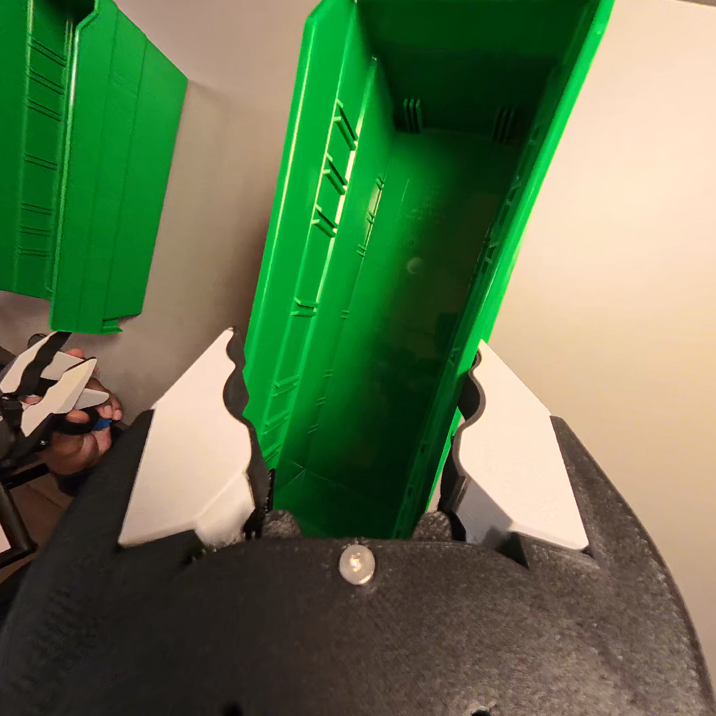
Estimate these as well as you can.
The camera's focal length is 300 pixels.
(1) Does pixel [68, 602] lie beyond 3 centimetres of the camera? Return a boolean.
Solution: True
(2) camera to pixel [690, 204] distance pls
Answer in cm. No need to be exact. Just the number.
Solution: 22
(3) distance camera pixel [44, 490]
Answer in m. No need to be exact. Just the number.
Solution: 1.65
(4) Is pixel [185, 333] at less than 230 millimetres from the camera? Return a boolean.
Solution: False
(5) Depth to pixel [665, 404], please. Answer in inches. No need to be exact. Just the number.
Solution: 10
